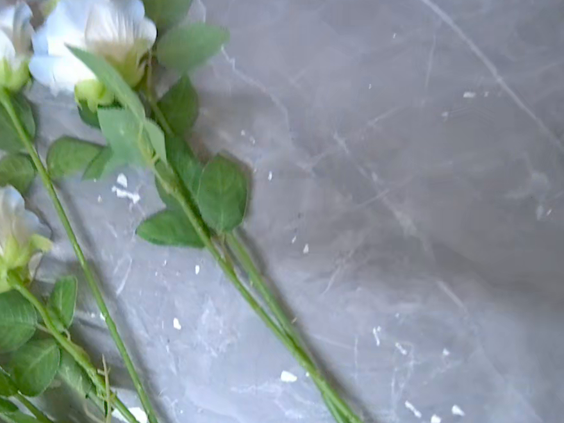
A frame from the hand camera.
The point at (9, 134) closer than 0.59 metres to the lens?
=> Yes
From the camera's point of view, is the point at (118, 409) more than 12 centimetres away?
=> Yes
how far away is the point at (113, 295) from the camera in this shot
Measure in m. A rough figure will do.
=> Around 0.29 metres
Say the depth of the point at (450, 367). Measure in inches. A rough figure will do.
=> Around 11 inches
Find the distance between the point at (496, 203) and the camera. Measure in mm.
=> Around 299 millimetres
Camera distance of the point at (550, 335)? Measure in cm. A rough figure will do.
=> Around 28 centimetres
